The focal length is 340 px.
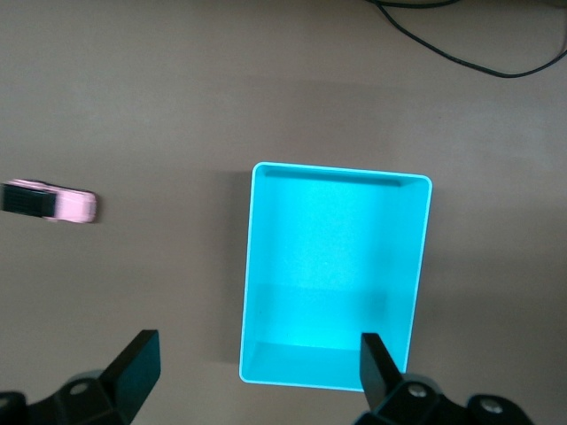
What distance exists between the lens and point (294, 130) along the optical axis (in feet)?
1.814

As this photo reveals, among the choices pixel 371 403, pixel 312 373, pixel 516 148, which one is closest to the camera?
pixel 371 403

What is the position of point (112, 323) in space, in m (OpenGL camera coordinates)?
(-0.303, -0.192, -0.595)

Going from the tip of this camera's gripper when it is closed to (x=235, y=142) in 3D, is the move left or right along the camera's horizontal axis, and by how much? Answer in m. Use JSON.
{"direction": "left", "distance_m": 0.071}

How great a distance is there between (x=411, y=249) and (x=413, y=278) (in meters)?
0.041

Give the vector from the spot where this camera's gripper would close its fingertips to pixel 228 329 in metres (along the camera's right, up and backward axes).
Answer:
(-0.089, -0.141, -0.430)

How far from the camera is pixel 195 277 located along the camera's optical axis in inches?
22.96

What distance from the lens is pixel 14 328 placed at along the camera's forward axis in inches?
23.54

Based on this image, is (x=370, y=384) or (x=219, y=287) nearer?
(x=370, y=384)

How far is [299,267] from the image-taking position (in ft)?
1.890

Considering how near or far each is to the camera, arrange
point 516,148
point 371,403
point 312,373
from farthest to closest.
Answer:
point 516,148, point 312,373, point 371,403

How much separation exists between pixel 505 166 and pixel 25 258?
2.695ft

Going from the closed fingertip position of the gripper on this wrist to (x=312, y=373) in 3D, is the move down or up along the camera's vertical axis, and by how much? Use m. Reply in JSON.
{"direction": "down", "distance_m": 0.182}

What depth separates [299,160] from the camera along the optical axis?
1.831ft

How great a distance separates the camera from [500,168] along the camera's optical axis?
1.823ft

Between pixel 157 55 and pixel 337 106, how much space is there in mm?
298

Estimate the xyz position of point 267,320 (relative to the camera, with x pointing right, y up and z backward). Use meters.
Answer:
(-0.032, -0.184, -0.588)

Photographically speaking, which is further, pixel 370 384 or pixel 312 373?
pixel 312 373

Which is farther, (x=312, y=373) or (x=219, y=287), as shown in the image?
(x=219, y=287)

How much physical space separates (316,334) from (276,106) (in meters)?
0.387

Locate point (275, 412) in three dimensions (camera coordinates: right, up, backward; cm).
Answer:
(-1.9, -35.6, -61.1)

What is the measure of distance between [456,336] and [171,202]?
1.767 ft

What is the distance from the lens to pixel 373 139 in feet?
1.814

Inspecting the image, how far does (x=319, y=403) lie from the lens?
1.991 feet

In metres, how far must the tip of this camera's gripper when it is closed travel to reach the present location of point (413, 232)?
0.366

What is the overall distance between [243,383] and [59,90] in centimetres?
58.2

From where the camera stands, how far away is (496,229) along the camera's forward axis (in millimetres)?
567
